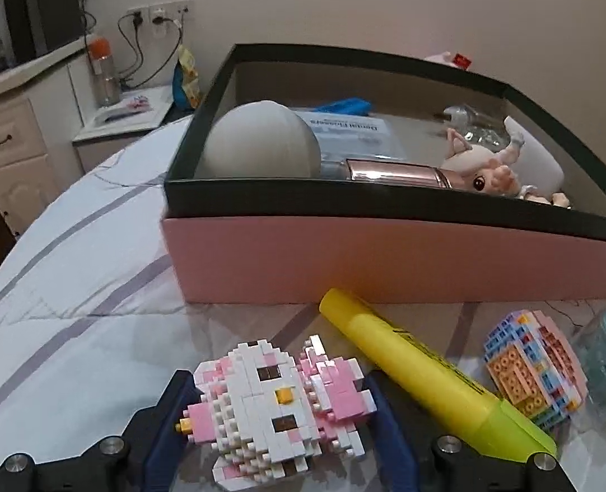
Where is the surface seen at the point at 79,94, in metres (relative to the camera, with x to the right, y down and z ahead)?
(-0.703, -0.521, 0.871)

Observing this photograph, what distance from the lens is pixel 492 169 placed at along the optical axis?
0.156 metres

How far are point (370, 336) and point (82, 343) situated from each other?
11.2 cm

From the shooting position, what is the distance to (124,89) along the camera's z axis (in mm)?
1100

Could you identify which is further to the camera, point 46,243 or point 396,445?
point 46,243

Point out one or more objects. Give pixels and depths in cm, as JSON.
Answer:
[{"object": "brick cat", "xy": [280, 413], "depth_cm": 8.6}]

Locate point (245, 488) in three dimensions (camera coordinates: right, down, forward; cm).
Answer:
(-1.5, 6.8, 7.9)

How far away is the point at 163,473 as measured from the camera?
0.223 ft

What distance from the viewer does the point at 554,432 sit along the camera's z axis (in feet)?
0.301

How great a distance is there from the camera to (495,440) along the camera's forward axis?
0.249 ft

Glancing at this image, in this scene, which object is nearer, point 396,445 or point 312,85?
point 396,445

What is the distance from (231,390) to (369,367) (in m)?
0.055

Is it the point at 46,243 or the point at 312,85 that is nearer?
the point at 46,243

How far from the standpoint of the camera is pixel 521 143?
0.159 m

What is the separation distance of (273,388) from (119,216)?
0.447 ft

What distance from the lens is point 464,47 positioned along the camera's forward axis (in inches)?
44.47

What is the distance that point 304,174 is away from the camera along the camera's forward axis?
0.115 metres

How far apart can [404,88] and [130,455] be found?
13.06 inches
